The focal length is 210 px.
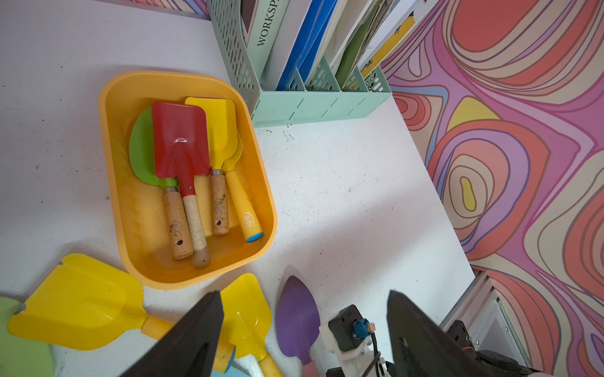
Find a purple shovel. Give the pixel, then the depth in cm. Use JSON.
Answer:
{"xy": [298, 319], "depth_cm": 31.0}

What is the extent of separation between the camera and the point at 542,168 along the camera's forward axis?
1.553ft

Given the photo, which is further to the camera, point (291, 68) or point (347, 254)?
point (347, 254)

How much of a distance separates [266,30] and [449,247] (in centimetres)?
61.9

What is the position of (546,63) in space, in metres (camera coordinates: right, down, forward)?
(0.507, -0.237, 0.439)

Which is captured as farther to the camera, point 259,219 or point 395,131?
point 395,131

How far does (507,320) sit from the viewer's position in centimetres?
57.6

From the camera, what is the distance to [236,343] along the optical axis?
27.0 cm

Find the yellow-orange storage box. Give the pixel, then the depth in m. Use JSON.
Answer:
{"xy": [109, 153], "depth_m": 0.218}

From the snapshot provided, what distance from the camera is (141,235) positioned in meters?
0.258

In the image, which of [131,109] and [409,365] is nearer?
[409,365]

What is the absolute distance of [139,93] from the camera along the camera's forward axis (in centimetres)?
26.9

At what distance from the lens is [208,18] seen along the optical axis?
41.6cm

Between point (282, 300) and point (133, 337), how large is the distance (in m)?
0.175

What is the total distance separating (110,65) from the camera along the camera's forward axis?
30.2cm

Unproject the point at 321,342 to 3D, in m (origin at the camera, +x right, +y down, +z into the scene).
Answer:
(0.029, 0.229, 0.327)

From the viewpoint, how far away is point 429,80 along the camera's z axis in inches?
24.48

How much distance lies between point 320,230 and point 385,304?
0.610 feet

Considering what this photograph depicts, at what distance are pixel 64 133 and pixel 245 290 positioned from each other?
0.937 feet
